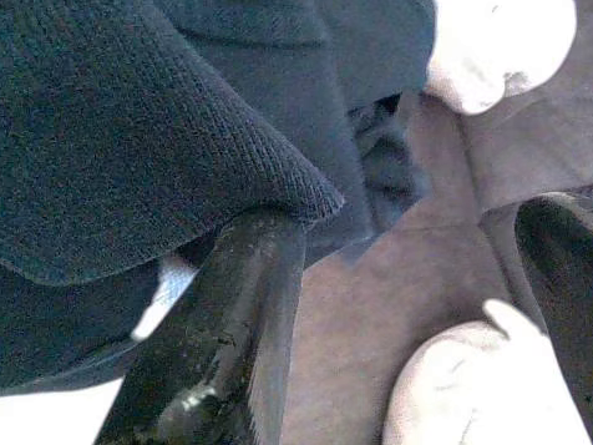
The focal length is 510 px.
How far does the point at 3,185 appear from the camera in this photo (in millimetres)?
85

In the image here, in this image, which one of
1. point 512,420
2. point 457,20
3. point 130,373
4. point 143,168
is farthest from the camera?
point 457,20

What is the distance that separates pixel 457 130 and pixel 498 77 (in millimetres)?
105

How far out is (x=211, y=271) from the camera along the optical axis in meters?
0.07

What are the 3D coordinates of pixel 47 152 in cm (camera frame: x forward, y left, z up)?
(8.6, 4.1, 1.2)

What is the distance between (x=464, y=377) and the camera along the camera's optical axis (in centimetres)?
44.2

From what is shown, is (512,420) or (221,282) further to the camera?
(512,420)

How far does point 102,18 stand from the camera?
0.254 ft

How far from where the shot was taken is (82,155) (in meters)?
0.09

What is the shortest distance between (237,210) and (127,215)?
0.066 feet

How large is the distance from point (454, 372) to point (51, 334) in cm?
40.0

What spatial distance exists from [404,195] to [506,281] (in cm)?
56.3

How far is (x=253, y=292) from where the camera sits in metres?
0.07

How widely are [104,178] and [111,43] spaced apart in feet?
0.08

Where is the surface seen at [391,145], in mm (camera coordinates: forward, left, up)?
(178, -35, 28)

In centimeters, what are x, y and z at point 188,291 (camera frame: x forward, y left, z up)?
(7.0, 1.4, -0.9)

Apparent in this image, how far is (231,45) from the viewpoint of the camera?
114 millimetres

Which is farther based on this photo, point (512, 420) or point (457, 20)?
point (457, 20)

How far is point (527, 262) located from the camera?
0.324 ft

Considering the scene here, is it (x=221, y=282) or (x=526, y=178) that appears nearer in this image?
(x=221, y=282)

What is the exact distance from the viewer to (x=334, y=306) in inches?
19.77

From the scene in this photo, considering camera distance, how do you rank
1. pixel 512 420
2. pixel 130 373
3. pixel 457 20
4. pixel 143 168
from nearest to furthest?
pixel 130 373
pixel 143 168
pixel 512 420
pixel 457 20
